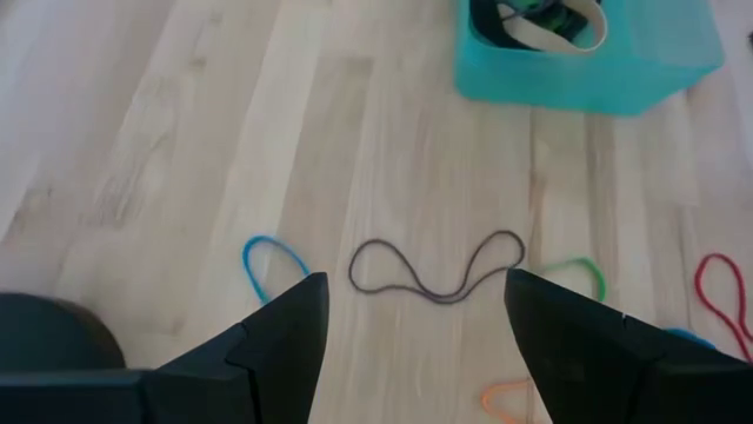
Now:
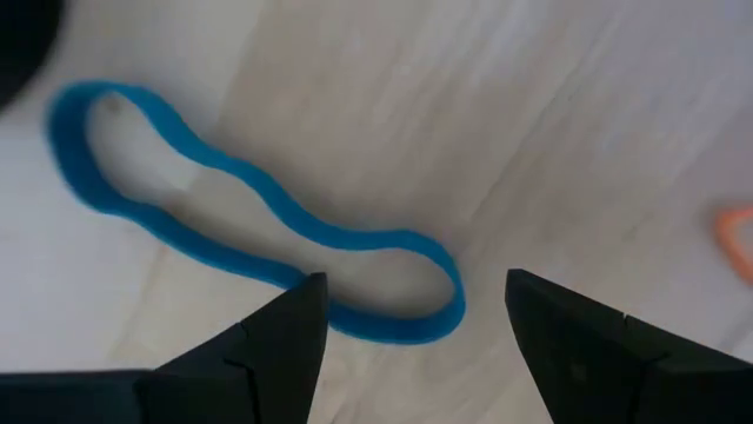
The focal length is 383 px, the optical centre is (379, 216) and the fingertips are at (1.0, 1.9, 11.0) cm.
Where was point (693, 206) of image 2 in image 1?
[466, 397]
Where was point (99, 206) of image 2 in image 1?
out of view
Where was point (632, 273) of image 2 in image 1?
out of view
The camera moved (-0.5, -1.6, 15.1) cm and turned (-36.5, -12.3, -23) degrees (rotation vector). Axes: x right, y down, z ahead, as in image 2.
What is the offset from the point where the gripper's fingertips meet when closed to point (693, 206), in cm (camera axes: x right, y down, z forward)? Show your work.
Match in image 1: (466, 397)
Lens distortion: small
Without the rotation = (466, 397) rotated by (36.5, 12.3, 23) degrees = (516, 183)
Parallax in x = 516 - 693 = -177 px
Pixels from centre = 516 - 379 = 137 px
Depth = (focal length * move right - pixels from centre * move ahead) / parallax = (383 * (-0.5) - 137 * 15.1) / (-177) = (-191.5 - 2068.7) / (-177) = -2260.2 / (-177) = 12.8 cm
Right of the camera ≈ 10.7 cm
Down from the camera ≈ -0.3 cm
Offset = (right, down, depth) - fingertips = (10.7, -0.3, 12.8) - (1.0, 1.9, 11.0) = (9.7, -2.2, 1.8) cm
Would closing now pinch that exact spot? no
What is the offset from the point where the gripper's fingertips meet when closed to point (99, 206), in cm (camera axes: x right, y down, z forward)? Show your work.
Match in image 1: out of view, so can't triangulate
Depth by eye ≈ 13.9 cm
Right of the camera ≈ -10.3 cm
Down from the camera ≈ -0.3 cm
Offset = (right, down, depth) - fingertips = (-10.3, -0.3, 13.9) - (1.0, 1.9, 11.0) = (-11.3, -2.2, 2.9) cm
Would closing now pinch that exact spot? no
